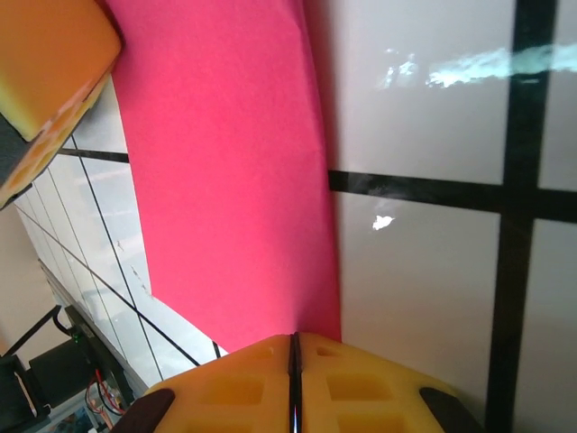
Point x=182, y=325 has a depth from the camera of 164mm.
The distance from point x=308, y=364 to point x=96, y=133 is 136mm.
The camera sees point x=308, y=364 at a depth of 72mm.
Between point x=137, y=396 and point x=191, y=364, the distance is 257mm.
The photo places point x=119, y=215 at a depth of 172mm.
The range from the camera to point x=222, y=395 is 71mm.
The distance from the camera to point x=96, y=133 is 152mm.
